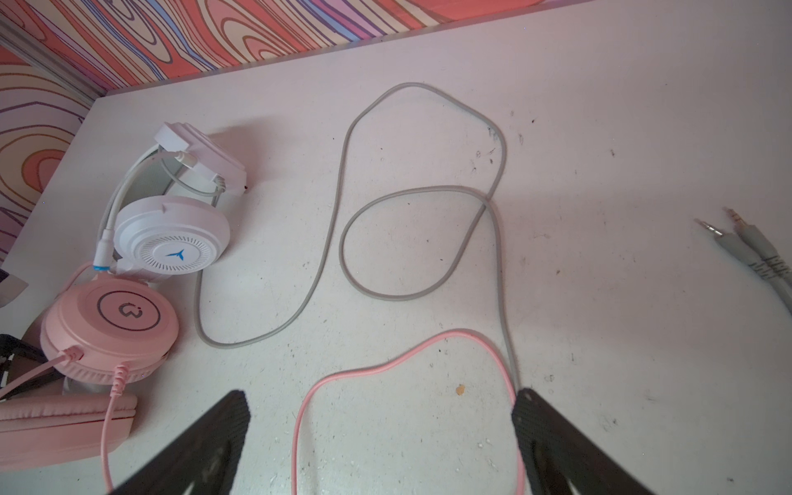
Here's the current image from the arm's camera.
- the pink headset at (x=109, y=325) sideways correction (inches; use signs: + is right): -10
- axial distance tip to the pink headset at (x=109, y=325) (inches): 5
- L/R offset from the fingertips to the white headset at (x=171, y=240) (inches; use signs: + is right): -8
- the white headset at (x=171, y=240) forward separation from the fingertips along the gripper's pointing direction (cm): 19
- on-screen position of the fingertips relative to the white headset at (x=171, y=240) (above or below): below
